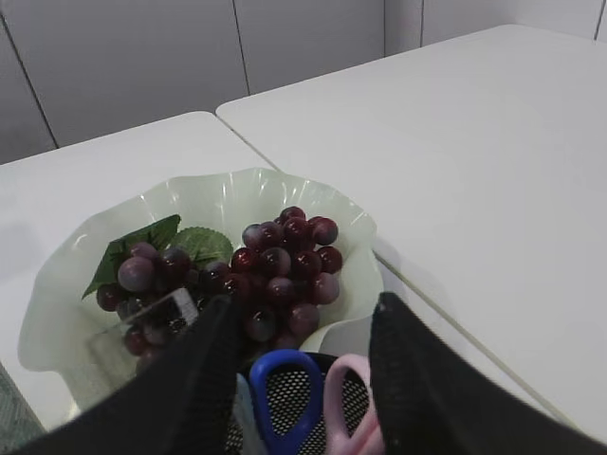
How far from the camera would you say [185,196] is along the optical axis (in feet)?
1.25

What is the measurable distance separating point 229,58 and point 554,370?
3.037ft

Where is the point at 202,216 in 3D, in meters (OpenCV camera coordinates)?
(-0.085, 0.006, 0.382)

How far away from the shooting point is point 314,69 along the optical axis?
3.833ft

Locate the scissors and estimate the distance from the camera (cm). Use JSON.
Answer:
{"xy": [313, 398], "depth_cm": 16.4}

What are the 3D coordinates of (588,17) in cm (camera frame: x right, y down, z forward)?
(46.7, -31.6, 77.2)

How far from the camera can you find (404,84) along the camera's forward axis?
0.68 meters

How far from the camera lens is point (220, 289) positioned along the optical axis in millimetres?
254

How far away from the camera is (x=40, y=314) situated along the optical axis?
0.27 meters

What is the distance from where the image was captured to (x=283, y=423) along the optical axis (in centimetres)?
16.8

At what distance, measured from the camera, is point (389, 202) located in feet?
1.41

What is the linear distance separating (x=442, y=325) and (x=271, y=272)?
12.1cm

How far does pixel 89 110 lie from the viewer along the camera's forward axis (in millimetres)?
931

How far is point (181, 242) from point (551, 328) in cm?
25.5

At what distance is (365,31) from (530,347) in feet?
3.48

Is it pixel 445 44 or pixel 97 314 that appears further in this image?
pixel 445 44

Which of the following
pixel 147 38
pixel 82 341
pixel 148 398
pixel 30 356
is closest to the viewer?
pixel 148 398
